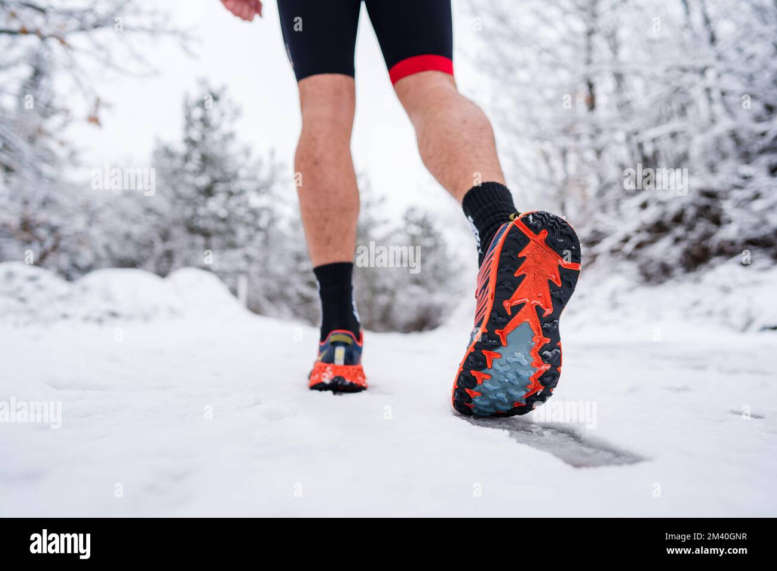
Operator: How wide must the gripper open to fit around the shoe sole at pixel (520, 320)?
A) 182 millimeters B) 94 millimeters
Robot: B
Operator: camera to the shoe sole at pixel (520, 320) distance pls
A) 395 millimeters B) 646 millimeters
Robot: B
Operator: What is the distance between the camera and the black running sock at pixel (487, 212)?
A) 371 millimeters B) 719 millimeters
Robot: B
